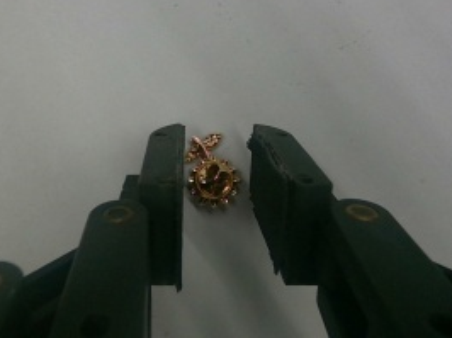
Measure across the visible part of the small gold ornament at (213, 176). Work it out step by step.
Actual size ≈ 2.2 cm
Edges: (208, 136), (217, 206)
Size in the image = √((217 - 208)² + (206 - 136)²) = 71 px
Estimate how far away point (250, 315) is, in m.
0.106
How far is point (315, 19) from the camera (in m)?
0.120
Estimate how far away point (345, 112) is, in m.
0.115
